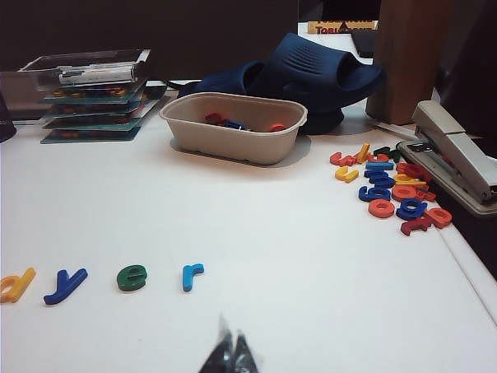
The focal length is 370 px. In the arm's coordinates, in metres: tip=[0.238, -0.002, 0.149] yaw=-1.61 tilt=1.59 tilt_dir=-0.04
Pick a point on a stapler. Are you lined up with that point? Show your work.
Stapler: pixel (457, 156)
Where the gripper would land if it went straight down: below the picture
Gap right in the picture ≈ 0.191 m
Gap up in the picture ≈ 0.291 m
Picture right, in the arm's axes = (cos(yaw), sin(yaw)) = (cos(-1.61), sin(-1.61)) = (-0.039, -0.999)
Picture up, in the arm's axes = (-sin(yaw), cos(yaw)) = (0.999, -0.039)
Move = gap right · picture right + gap up · picture up = 0.191 · (-0.039, -0.999) + 0.291 · (0.999, -0.039) = (0.283, -0.202) m
Target = tip + move = (0.238, -0.002) + (0.283, -0.202) = (0.521, -0.204) m
Distance to move = √(0.283² + (-0.202)²) = 0.348 m
Lined up (within 0.02 m)? 0.348 ≥ 0.02, so no
